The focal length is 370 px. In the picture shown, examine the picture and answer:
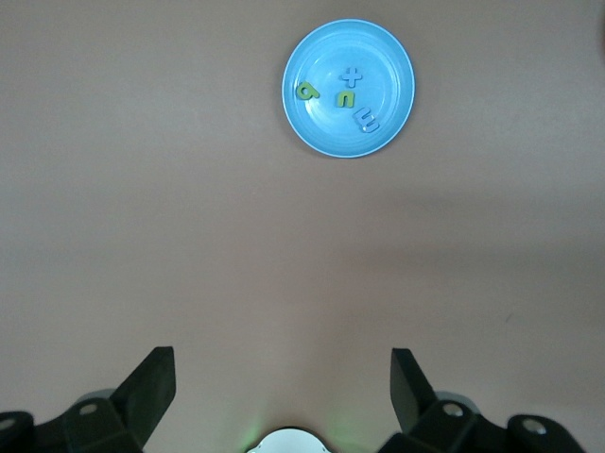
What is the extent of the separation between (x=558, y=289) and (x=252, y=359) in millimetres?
557

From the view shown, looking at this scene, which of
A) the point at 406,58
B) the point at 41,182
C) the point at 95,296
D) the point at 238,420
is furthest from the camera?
the point at 238,420

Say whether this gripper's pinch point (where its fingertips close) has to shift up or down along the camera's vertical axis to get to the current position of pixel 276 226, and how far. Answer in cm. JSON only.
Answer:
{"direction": "up", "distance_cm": 6.8}

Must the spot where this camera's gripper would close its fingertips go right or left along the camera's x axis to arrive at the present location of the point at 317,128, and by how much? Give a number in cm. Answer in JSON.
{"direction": "right", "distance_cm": 2.9}

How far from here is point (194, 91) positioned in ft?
1.915

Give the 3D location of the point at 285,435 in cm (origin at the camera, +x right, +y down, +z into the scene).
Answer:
(-3.8, 39.4, 69.9)

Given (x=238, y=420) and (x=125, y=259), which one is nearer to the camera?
(x=125, y=259)

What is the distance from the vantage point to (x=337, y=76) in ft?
1.854

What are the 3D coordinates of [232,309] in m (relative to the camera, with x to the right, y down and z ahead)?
(-0.133, 0.142, 0.663)

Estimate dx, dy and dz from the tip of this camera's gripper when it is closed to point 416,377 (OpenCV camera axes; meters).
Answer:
(0.048, -0.012, -0.041)

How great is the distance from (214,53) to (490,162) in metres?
0.473

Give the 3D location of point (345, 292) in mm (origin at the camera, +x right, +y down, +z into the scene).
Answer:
(70, 109, 647)

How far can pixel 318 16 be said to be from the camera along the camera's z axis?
0.553m

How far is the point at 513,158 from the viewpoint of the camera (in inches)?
23.04

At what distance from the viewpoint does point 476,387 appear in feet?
2.217

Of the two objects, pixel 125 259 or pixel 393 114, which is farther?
pixel 125 259

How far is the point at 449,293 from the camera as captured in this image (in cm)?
63.9

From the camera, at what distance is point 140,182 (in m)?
0.620

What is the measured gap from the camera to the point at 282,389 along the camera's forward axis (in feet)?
2.281

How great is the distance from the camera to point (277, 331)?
26.35 inches

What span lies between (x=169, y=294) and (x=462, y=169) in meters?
0.551

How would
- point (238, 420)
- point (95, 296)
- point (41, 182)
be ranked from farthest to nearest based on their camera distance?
point (238, 420) > point (95, 296) > point (41, 182)

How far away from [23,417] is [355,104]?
55.8cm

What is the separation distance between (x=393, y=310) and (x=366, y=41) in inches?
17.54

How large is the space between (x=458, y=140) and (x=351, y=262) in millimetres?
266

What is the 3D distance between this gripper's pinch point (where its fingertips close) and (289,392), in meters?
0.586

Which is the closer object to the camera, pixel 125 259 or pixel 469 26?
pixel 469 26
